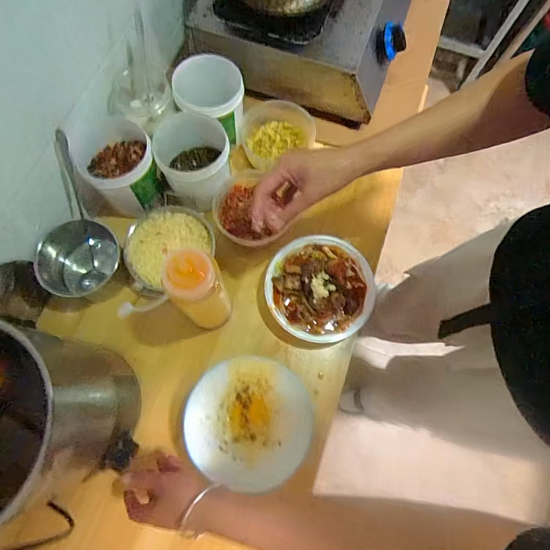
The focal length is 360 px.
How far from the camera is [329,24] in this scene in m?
0.631

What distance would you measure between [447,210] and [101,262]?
1415 mm

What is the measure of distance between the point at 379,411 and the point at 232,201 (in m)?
0.880

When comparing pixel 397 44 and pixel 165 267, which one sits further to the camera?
pixel 397 44

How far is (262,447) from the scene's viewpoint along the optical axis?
20.64 inches

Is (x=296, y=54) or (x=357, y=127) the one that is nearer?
(x=296, y=54)

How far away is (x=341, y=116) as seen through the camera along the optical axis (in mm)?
659

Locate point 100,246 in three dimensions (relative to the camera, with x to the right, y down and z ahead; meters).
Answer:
(-0.289, -0.048, 0.595)

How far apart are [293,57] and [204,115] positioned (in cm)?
18.5

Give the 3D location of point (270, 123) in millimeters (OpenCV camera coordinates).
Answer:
(-9, -282, 668)

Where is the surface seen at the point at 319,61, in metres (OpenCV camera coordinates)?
(0.075, -0.359, 0.606)

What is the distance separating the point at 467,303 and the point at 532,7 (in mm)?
1196

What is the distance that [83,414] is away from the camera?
1.378ft

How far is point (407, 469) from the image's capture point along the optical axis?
1.254m

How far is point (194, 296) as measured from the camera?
1.312 ft

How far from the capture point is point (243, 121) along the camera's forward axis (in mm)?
621

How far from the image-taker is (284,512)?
35.9cm

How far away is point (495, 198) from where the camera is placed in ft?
5.022

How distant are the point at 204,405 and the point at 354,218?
388mm

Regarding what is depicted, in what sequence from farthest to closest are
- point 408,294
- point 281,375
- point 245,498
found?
point 408,294 > point 281,375 > point 245,498

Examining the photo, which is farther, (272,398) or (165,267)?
(272,398)

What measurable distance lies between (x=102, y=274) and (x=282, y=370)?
1.108 ft

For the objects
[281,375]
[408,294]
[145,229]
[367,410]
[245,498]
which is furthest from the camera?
[367,410]
